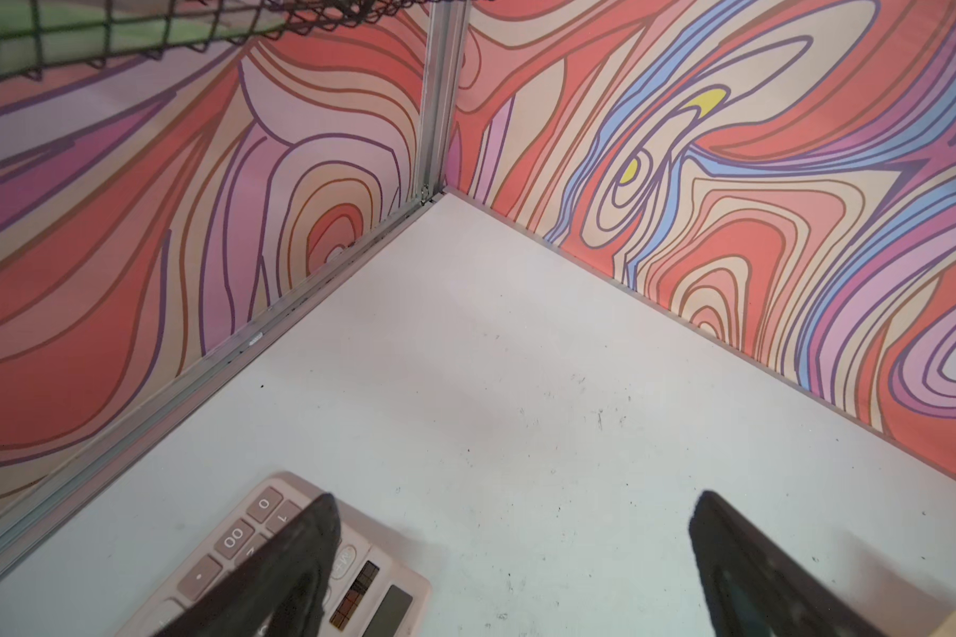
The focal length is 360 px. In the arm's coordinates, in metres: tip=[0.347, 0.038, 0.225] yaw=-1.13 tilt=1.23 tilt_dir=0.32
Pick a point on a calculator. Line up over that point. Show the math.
Calculator: at (243, 537)
Going straight down, the gripper lands at: (418, 603)
Error right in the image ≈ -0.113 m
Error up in the image ≈ 0.032 m
Image right, in the arm's axes = (cos(yaw), sin(yaw)) = (cos(-1.13), sin(-1.13)) = (0.427, -0.904)
Image up, in the arm's axes = (-sin(yaw), cos(yaw)) = (0.904, 0.427)
Move = error right × image right + error up × image up = -0.113 × (0.427, -0.904) + 0.032 × (0.904, 0.427) = (-0.019, 0.116) m
New position = tip + move = (0.347, 0.038) + (-0.019, 0.116) = (0.328, 0.154) m
Distance to move = √((-0.019)² + 0.116²) = 0.118 m
Lined up before the move (within 0.02 m)? 0.118 ≥ 0.02, so no
